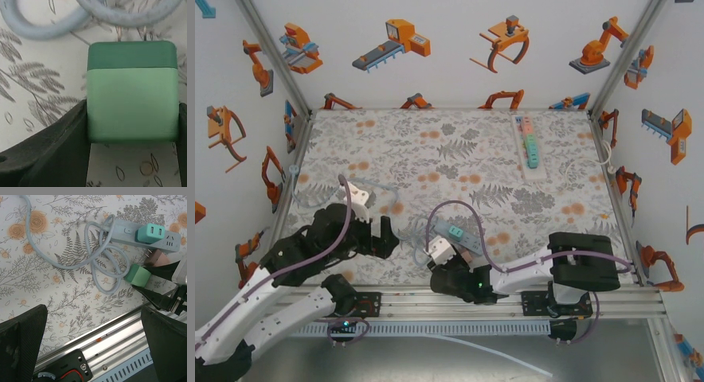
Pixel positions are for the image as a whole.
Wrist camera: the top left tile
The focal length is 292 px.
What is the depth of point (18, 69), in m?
0.151
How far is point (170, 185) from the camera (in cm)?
15.6
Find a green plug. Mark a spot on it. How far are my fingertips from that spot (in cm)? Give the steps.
Where the fingertips would meet: pixel (134, 109), depth ≈ 14.9 cm
Green plug: pixel (132, 91), depth ≈ 12.8 cm
Forward = object depth - fingertip depth = 12.8 - 14.9 = -2.1 cm
Right of the fingertips ≈ 0.0 cm
Down from the fingertips ≈ -1.0 cm
Distance = √(forward² + right² + down²) = √((-2.1)² + 0.0² + (-1.0)²) = 2.3 cm
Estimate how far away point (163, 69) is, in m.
0.129
